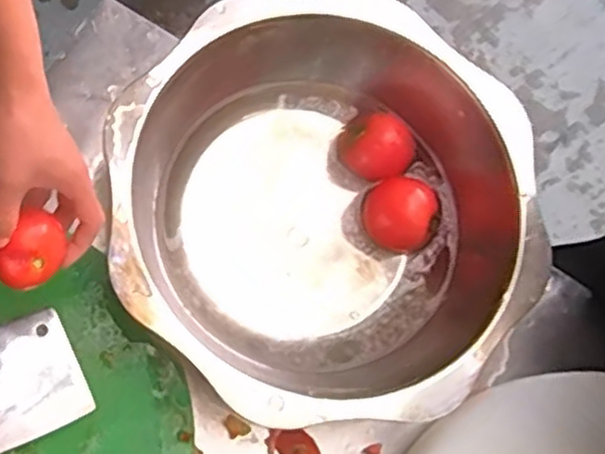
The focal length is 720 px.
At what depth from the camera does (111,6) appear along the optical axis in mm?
759

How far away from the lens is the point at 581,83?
1.73 m

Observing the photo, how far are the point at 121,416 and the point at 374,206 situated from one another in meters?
0.31

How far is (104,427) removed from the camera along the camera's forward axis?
0.60 m

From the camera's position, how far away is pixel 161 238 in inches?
26.50

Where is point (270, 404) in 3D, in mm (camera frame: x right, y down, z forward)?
(-30, 139, 581)

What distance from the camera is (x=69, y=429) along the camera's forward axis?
1.956 ft

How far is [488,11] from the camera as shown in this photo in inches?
65.80

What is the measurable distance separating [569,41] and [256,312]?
1317mm

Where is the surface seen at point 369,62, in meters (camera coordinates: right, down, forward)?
(0.060, -0.164, 0.743)

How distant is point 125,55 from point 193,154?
14.2 cm

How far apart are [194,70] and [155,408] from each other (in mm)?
310

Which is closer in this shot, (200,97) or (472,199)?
(200,97)

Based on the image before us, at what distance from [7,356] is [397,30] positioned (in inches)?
18.41

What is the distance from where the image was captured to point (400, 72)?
2.446 ft

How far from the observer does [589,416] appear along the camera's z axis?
73.6 centimetres

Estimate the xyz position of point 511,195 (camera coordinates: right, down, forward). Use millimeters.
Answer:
(189, -32, 746)

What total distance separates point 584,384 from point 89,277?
1.523 ft

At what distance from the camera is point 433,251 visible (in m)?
0.74
